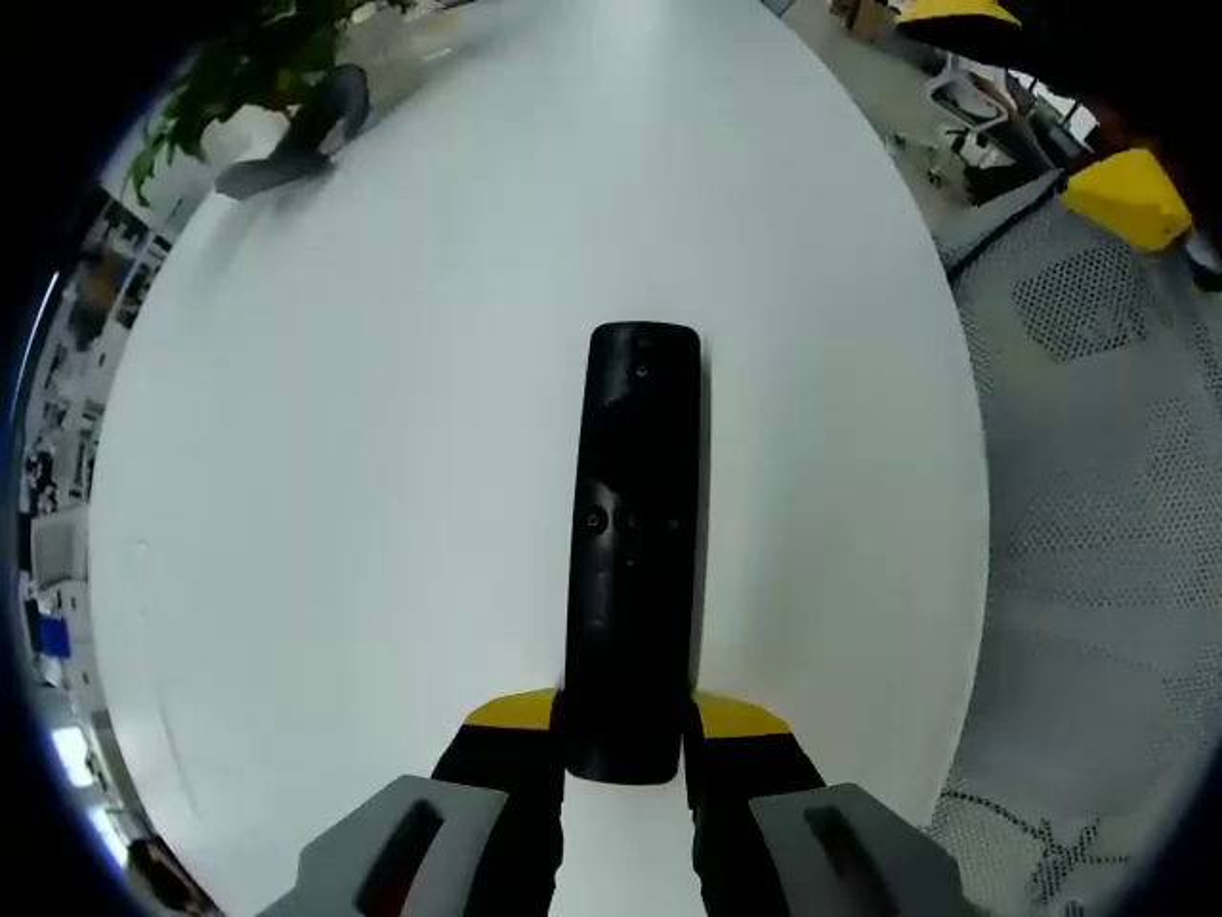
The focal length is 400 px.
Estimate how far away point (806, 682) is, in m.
0.12
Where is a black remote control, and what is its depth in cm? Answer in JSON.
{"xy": [621, 707], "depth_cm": 10.2}
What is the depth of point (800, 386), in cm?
13.7
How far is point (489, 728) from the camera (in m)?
0.08
